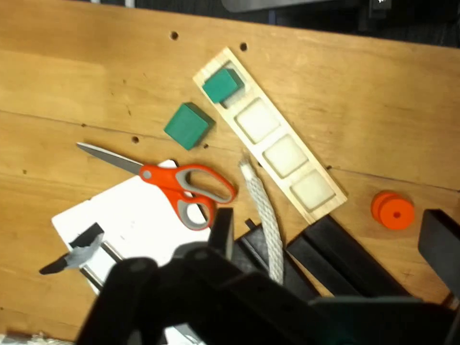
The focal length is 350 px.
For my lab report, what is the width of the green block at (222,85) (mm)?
39

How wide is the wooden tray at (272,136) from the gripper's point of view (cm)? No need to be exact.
6

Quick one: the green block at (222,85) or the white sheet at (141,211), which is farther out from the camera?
white sheet

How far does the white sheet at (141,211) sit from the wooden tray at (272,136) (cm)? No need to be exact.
20

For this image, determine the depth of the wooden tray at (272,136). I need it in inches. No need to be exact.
16

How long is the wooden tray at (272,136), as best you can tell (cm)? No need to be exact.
22

